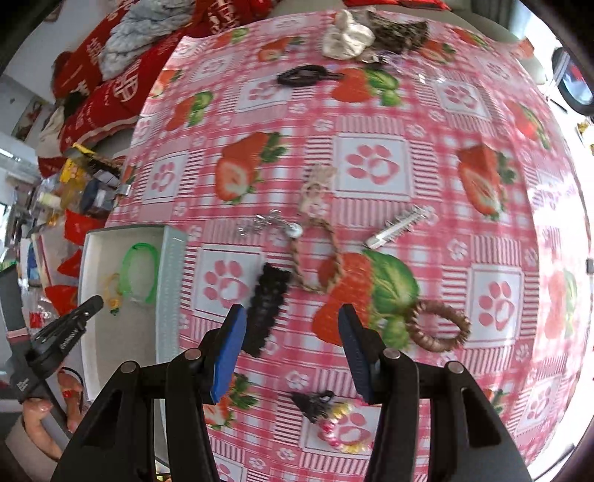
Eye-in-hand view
Prompt: Judging by depth only, is pixel (324, 136) nearer to the viewer than the silver comb clip at (401, 226)? Answer yes or no.
Response: No.

Prompt: How far from the camera would you say the bench at (371, 125) is?
Response: Approx. 191 mm.

Prompt: Determine whether pixel (405, 106) is positioned at a distance of less than 300 mm from the camera. Answer yes or no.
Response: Yes.

Prompt: What's the camera's distance to pixel (395, 129)?
Response: Approx. 184 mm.

Prompt: Which is the far one, pixel (171, 410) or pixel (458, 116)?
Response: Pixel (458, 116).

Prompt: Pixel (205, 393): more than 50 mm from the lens or not? Answer yes or no.
Response: Yes.

